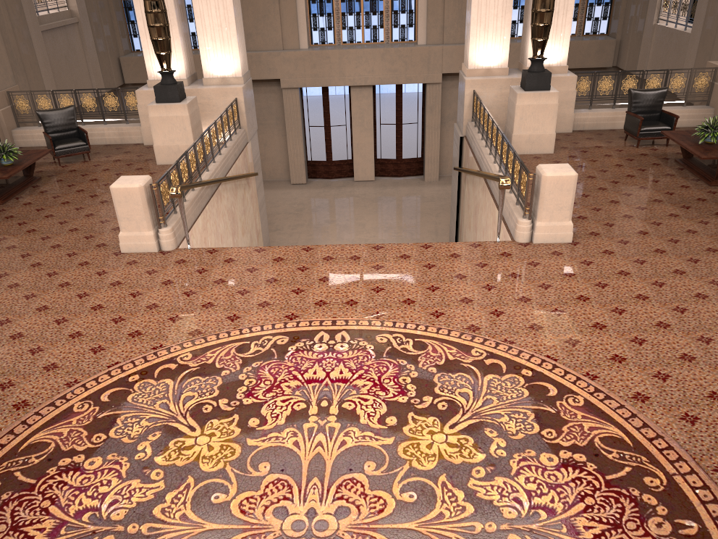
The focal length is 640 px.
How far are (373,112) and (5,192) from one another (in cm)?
1116

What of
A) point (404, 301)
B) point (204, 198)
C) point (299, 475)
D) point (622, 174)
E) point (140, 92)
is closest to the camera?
point (299, 475)

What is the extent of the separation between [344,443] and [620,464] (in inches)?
73.9

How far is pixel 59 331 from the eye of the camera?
603 centimetres

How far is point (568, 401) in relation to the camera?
4788 millimetres

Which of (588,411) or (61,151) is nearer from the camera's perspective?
(588,411)

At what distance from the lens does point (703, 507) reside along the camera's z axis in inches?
149

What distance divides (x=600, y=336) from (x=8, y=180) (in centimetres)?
950

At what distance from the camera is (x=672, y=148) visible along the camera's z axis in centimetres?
1085

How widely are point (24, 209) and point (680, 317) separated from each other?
28.0ft

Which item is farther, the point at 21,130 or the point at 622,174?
the point at 21,130

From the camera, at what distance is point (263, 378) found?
5.21m

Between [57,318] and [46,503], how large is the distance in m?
2.67

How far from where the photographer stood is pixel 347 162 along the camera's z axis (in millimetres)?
19742

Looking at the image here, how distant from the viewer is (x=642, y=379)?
16.4 ft

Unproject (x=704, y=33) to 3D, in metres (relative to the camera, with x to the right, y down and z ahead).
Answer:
(6.88, -4.64, 13.36)

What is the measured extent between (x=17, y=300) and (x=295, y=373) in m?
3.38

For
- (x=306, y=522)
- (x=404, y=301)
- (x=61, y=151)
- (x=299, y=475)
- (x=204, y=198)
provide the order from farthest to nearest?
(x=61, y=151), (x=204, y=198), (x=404, y=301), (x=299, y=475), (x=306, y=522)

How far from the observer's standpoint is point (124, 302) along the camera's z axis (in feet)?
21.4

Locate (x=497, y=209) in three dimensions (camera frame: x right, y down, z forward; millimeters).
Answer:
(1829, -785, 8577)

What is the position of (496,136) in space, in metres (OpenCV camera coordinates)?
(1.96, -1.87, 9.40)

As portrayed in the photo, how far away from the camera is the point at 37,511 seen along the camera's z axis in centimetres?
394

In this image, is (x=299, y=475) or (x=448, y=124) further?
(x=448, y=124)
